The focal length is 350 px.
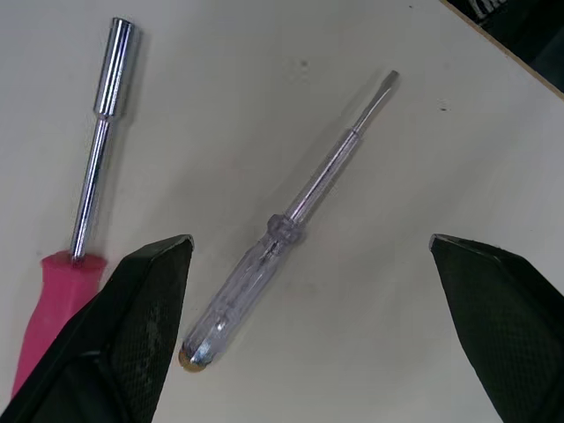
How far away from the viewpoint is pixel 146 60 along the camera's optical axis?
0.427 ft

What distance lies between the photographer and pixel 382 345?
12.9 cm

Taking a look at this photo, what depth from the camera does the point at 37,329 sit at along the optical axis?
131 millimetres

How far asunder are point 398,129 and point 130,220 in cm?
11.1

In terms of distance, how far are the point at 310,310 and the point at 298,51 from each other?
0.329 ft

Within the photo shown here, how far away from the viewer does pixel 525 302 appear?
0.064 metres

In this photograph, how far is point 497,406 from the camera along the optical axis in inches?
2.85

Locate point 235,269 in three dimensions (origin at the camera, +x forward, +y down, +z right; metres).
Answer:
(0.141, 0.023, -0.019)

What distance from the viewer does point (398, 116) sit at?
13.1cm

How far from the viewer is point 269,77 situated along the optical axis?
0.130m

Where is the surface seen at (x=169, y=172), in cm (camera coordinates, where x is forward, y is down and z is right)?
(13.7, -1.6, -4.5)

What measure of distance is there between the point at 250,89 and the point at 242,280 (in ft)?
0.247

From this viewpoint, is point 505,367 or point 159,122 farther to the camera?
point 159,122

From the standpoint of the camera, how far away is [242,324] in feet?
0.469

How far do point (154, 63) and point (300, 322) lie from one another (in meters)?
0.115

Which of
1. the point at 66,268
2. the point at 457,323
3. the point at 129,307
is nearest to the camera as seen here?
the point at 129,307

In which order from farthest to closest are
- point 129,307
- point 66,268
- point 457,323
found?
point 66,268 → point 457,323 → point 129,307

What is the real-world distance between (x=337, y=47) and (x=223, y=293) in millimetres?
106

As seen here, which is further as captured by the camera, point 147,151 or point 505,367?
point 147,151

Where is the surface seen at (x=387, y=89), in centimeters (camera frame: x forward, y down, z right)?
(13.0, -4.7, 3.9)

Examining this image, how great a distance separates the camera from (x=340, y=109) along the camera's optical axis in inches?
5.17

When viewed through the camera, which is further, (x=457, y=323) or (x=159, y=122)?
(x=159, y=122)
